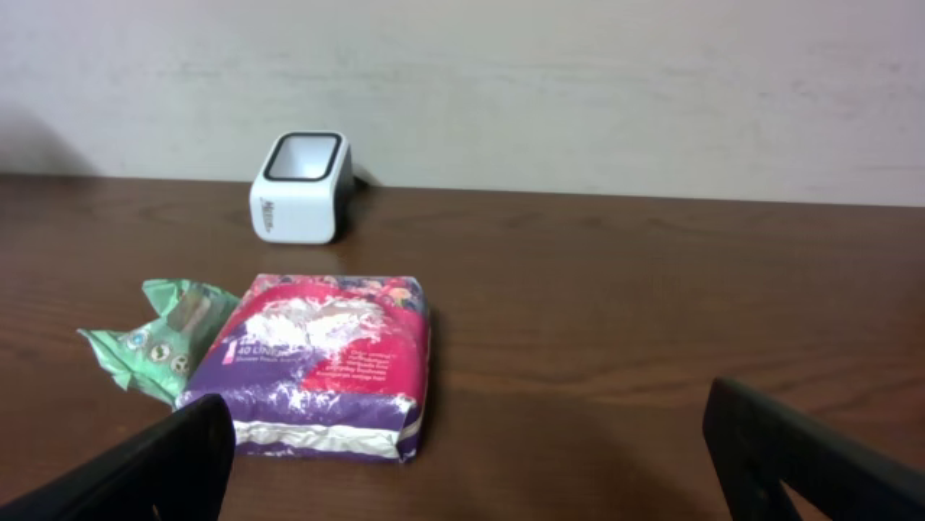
Operator: Which sideways direction, right or left, would bring the gripper nearer to the white box-shaped scanner seen at (x=304, y=185) as the camera sees it?
Robot: left
Operator: Is a small leftward camera yaw a good way to centre the green wipes pack seen at (x=149, y=356)?
Robot: yes
Operator: Scanning this image left to right, as in English, would you reach the green wipes pack seen at (x=149, y=356) after or before the centre?
Robot: before
Operator: Measuring sideways from the white box-shaped scanner seen at (x=304, y=185), which edge of the frame, left or right, could a ruler reach in the shortest distance?
Robot: left
